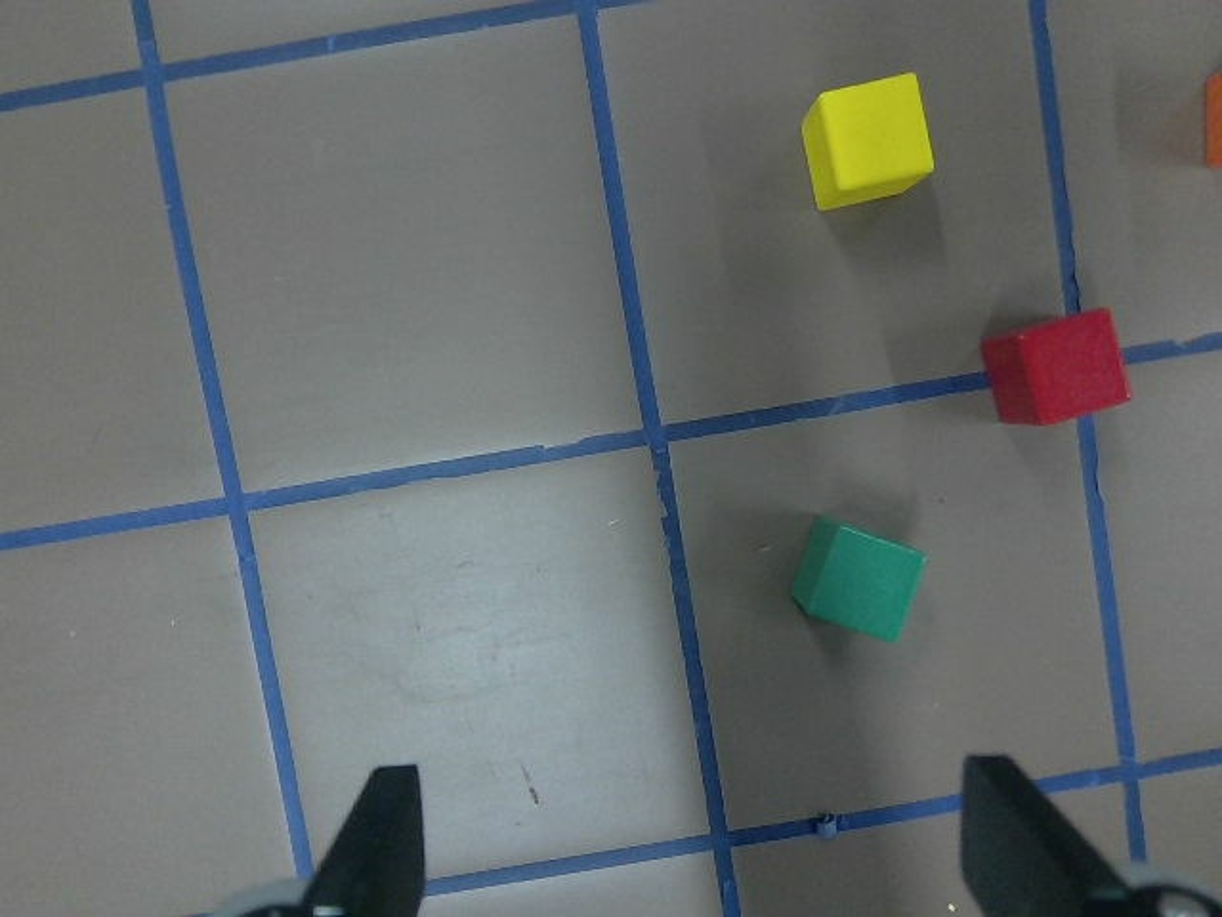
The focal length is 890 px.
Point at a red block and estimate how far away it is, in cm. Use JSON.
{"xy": [1054, 371], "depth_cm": 44.5}
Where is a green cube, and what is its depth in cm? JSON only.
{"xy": [860, 577], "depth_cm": 44.8}
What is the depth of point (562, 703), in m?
0.505
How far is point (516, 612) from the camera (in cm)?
50.1
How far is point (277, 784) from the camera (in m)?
0.506
